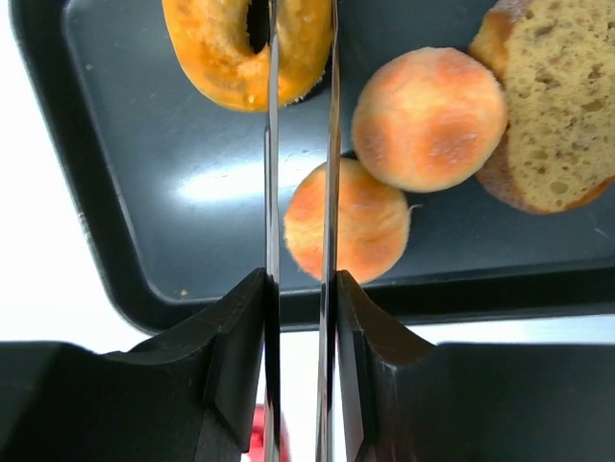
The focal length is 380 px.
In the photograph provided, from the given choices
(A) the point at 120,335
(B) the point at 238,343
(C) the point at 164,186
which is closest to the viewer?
(B) the point at 238,343

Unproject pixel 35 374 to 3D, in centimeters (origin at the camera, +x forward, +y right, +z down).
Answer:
(3.3, -2.5, 1.3)

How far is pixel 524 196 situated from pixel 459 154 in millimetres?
51

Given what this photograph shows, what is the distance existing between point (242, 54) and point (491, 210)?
0.15 meters

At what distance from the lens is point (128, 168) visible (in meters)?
0.25

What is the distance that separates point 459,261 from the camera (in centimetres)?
21.9

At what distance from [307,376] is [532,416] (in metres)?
0.25

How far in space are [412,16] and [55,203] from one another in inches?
10.79

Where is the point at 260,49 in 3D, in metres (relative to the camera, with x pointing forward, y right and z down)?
(0.196, -0.029, -0.093)

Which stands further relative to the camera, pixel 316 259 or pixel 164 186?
pixel 164 186

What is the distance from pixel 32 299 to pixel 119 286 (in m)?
0.11

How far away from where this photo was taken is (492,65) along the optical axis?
0.553 ft

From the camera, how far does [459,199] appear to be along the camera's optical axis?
0.688 ft

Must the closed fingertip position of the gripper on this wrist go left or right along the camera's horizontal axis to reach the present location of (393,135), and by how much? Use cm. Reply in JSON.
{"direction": "right", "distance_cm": 3.9}

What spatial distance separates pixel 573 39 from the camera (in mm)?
159

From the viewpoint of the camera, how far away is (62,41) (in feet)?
0.77

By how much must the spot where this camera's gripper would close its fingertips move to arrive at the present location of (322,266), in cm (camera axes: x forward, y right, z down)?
(5.1, 0.9, 0.1)

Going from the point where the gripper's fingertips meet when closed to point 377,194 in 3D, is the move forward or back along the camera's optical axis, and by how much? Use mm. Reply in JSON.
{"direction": "forward", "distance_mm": 36}

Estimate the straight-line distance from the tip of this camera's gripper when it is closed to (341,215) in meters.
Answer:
0.05

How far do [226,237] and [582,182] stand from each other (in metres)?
0.20

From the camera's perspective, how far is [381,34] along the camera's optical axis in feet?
0.64

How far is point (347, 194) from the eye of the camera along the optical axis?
187mm

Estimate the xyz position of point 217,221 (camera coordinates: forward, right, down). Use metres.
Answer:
(0.248, -0.065, -0.004)

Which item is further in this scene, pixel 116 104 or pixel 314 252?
pixel 116 104

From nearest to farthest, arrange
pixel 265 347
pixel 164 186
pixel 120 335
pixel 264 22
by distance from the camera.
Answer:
pixel 265 347
pixel 264 22
pixel 164 186
pixel 120 335

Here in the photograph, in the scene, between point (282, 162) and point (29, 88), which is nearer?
point (282, 162)

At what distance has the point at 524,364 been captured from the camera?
33 millimetres
